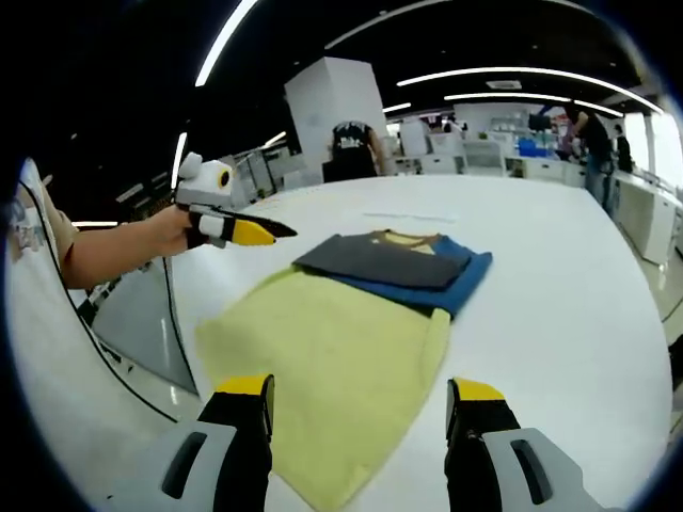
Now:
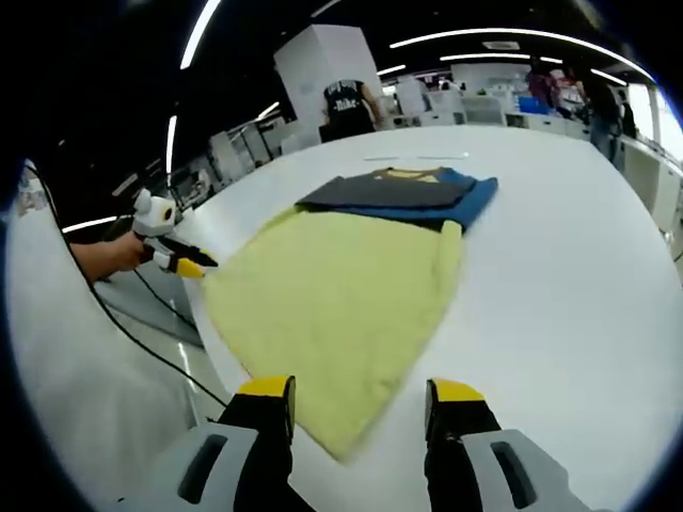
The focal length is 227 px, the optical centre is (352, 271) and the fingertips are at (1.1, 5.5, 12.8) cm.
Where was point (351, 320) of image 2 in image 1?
[339, 405]
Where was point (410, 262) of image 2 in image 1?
[397, 353]
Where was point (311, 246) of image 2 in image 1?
[305, 318]
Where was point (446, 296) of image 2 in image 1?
[428, 388]
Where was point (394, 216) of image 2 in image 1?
[386, 294]
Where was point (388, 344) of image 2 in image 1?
[371, 432]
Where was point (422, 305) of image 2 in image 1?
[404, 398]
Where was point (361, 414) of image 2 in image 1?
[344, 489]
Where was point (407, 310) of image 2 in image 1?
[390, 402]
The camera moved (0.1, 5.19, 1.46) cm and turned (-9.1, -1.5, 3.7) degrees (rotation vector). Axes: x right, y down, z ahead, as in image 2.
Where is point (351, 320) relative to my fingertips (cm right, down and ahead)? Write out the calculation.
Match in image 1: (339, 405)
Lens distortion: too large to triangulate
Depth ≈ 17.8 cm
Right of the camera ≈ -0.1 cm
Down from the camera ≈ 4.0 cm
Offset = (right, down, depth) - fingertips = (-0.1, 4.0, 17.8) - (1.1, 5.5, 12.8) = (-1.2, -1.5, 5.0) cm
Would closing now pinch that exact spot? no
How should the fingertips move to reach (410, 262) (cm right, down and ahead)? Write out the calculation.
Match in image 1: (397, 353)
Lens distortion: too large to triangulate
Depth ≈ 20.5 cm
Right of the camera ≈ 5.4 cm
Down from the camera ≈ -0.8 cm
Offset = (right, down, depth) - fingertips = (5.4, -0.8, 20.5) - (1.1, 5.5, 12.8) = (4.3, -6.3, 7.7) cm
Would closing now pinch that exact spot? no
